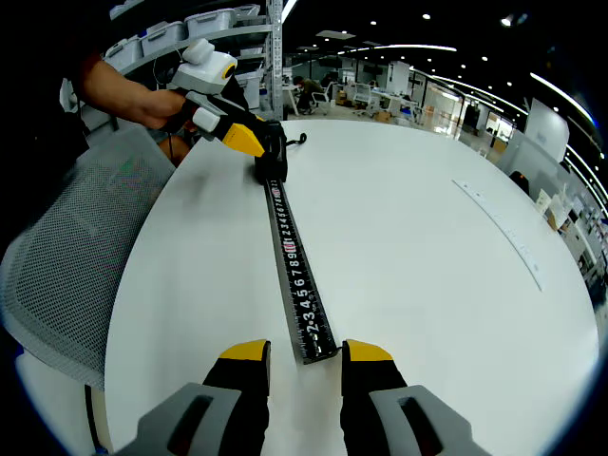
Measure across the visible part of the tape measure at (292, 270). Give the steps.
True span ≈ 2.6 cm
Edges: (279, 275), (309, 265)
Span in the image = √((309 − 279)² + (275 − 265)²) = 32 px
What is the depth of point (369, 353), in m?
0.084
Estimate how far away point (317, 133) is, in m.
0.455
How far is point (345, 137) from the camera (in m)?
0.441
